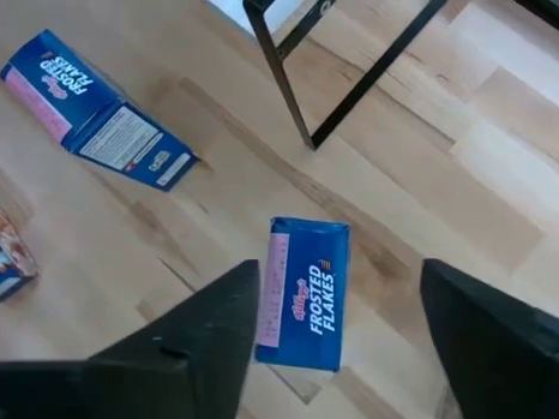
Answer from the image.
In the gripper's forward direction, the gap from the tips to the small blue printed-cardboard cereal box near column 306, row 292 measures 2.5 in.
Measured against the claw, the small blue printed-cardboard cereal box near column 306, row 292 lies left.
